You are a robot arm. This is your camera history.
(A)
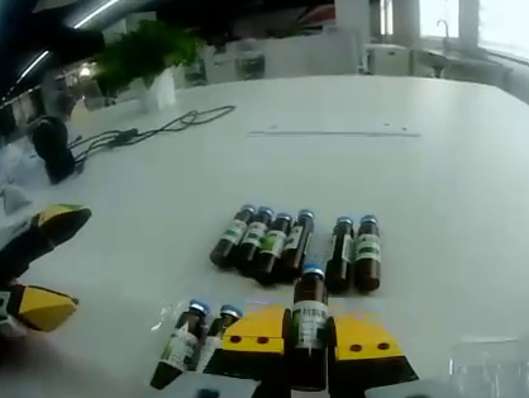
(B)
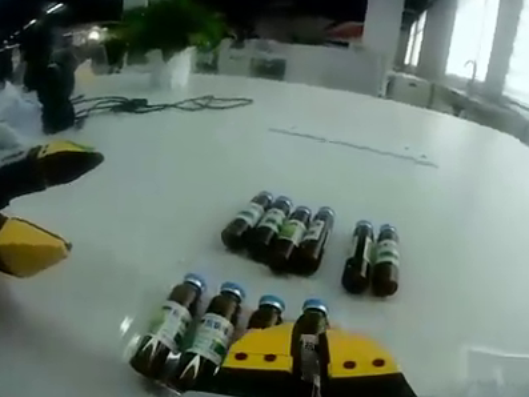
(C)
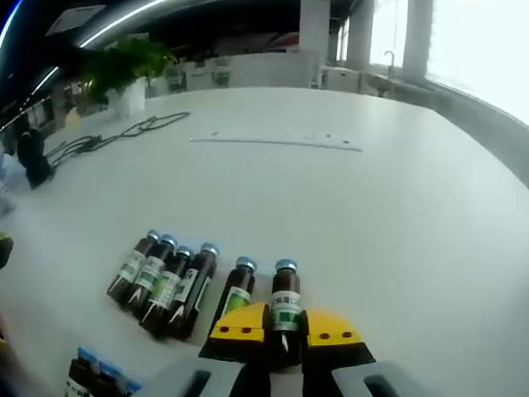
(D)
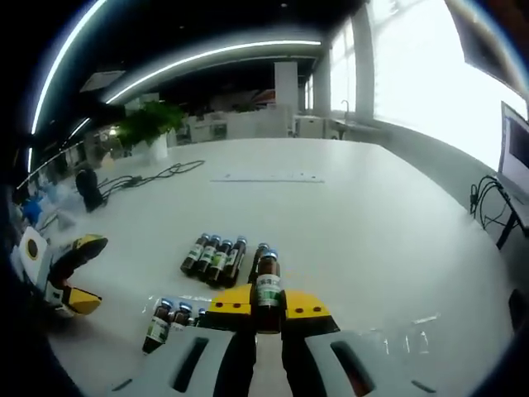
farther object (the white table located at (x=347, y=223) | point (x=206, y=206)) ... point (x=206, y=206)
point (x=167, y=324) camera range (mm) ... 117
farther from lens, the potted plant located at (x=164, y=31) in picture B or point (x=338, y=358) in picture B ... potted plant located at (x=164, y=31) in picture B
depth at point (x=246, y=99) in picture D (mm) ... 3973
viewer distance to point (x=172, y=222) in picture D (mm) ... 287
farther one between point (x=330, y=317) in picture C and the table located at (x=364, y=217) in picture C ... table located at (x=364, y=217) in picture C
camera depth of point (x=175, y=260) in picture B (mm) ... 201
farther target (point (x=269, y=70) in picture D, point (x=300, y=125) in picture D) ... point (x=269, y=70) in picture D
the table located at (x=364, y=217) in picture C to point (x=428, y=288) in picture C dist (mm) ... 90
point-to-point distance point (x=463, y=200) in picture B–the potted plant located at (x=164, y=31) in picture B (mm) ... 833
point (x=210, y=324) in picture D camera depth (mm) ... 60
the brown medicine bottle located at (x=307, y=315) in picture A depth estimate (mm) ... 109
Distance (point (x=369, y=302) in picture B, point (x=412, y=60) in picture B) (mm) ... 4883
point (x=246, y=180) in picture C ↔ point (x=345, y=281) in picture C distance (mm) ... 156
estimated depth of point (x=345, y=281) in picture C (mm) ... 140
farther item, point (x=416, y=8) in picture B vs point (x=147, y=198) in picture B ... point (x=416, y=8) in picture B
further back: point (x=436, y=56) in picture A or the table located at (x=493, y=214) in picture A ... point (x=436, y=56) in picture A
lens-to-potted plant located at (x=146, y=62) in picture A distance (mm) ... 688
